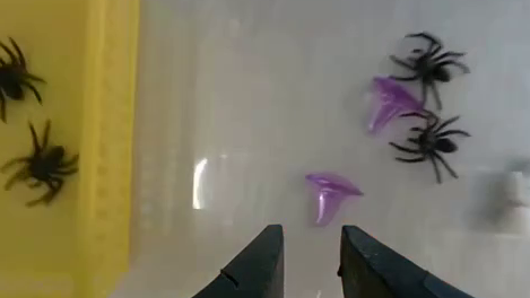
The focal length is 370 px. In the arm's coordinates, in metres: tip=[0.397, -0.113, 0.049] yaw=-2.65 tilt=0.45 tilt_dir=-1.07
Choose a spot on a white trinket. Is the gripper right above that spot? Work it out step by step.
White trinket: pixel (522, 198)
Where the gripper would land: (311, 238)
Error right in the image ~ 0.087 m
Error up in the image ~ 0.017 m
Image right, in the arm's axes = (cos(yaw), sin(yaw)) = (cos(-2.65), sin(-2.65)) = (-0.882, -0.472)
Image up, in the arm's axes = (-sin(yaw), cos(yaw)) = (0.472, -0.882)
Move = error right * image right + error up * image up = 0.087 * (-0.882, -0.472) + 0.017 * (0.472, -0.882) = (-0.069, -0.056) m
New position = tip + move = (0.397, -0.113) + (-0.069, -0.056) = (0.328, -0.169) m
Distance to move = sqrt((-0.069)**2 + (-0.056)**2) = 0.089 m
Lined up (within 0.02 m)? 0.089 >= 0.02, so no
